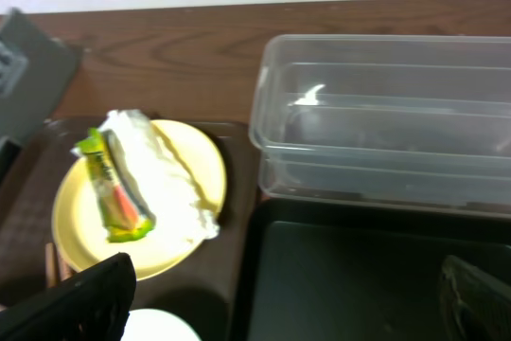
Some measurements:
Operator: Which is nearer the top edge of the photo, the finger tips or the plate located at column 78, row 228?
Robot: The plate located at column 78, row 228
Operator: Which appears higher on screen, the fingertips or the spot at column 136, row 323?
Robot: The fingertips
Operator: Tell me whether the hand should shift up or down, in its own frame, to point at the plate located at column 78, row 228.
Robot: Down
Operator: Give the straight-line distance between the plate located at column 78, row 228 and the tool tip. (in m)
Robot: About 0.323 meters
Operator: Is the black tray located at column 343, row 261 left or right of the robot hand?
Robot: Right
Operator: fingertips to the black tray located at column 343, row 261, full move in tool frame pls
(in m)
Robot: 0.058 meters to the right, 0.134 meters down and 0.163 meters forward
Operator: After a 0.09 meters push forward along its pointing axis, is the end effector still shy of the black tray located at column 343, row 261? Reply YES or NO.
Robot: YES
